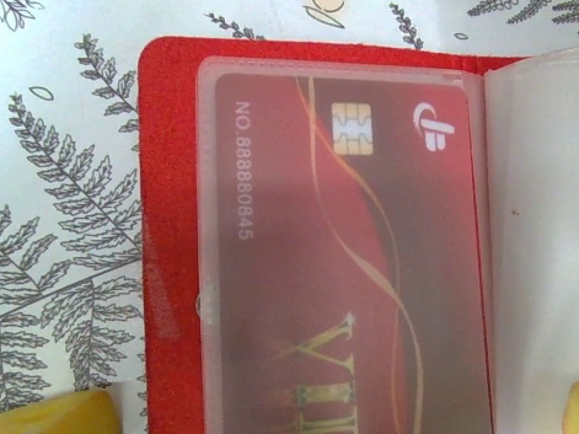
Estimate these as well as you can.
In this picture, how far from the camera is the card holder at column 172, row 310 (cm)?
Roughly 8.9 centimetres.

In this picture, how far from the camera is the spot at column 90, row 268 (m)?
Roughly 0.103 metres.

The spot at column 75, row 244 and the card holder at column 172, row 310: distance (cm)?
Roughly 3.0 centimetres.

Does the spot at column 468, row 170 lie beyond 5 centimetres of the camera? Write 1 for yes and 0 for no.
1

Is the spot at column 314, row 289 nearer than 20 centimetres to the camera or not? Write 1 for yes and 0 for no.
1

